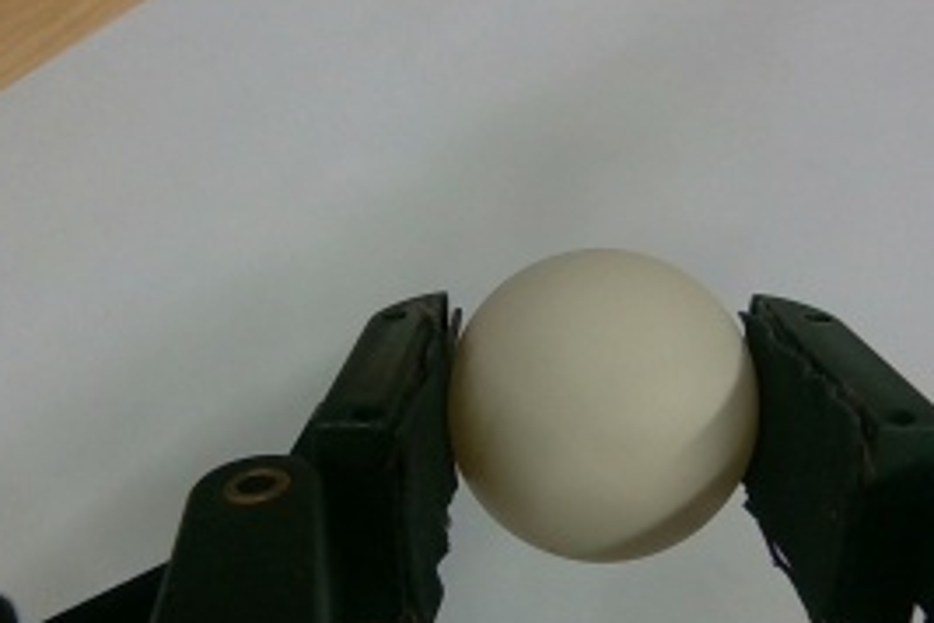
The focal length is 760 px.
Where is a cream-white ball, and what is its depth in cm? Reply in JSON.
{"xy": [603, 404], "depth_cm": 8.6}
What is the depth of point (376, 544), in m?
0.08
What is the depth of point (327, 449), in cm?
7.4
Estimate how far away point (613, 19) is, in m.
0.27
